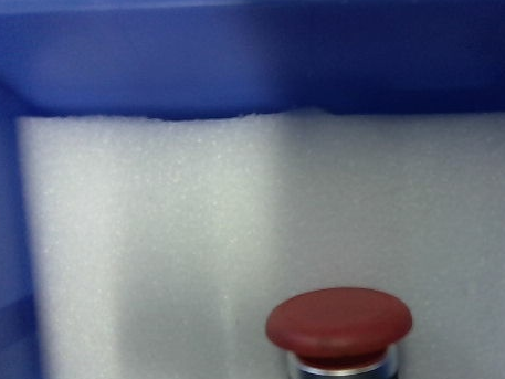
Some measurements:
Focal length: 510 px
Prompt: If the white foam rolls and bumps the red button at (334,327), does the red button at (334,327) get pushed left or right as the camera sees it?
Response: right

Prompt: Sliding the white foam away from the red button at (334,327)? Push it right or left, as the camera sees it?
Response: left

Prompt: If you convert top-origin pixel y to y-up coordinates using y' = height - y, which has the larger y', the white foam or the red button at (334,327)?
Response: the white foam

